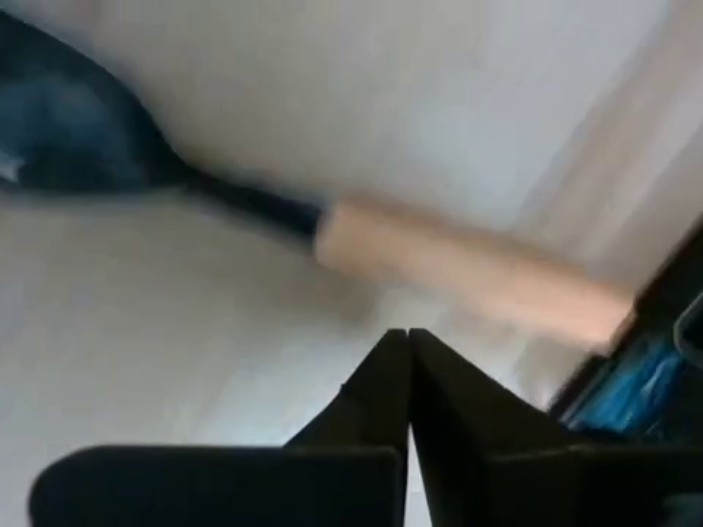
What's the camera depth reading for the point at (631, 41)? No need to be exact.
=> about 5 inches
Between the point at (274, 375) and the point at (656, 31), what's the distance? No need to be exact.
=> about 6 inches
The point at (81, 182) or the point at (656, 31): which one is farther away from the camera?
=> the point at (656, 31)
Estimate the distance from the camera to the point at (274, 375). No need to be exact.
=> about 5 inches
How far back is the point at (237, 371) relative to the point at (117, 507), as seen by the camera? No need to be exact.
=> about 3 inches
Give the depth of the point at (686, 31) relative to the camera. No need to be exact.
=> about 6 inches
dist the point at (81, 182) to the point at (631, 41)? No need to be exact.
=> about 6 inches
